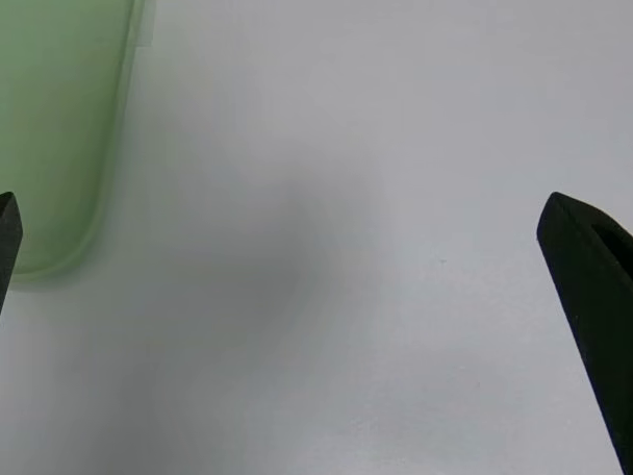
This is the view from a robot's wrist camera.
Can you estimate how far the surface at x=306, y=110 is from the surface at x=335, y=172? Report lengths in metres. 0.03 m
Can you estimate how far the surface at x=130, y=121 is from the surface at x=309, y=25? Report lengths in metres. 0.09 m
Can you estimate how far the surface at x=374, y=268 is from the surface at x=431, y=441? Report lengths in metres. 0.07 m
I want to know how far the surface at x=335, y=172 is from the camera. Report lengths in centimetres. 28 cm
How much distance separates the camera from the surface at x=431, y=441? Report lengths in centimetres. 27 cm
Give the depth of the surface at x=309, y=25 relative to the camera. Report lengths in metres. 0.29 m
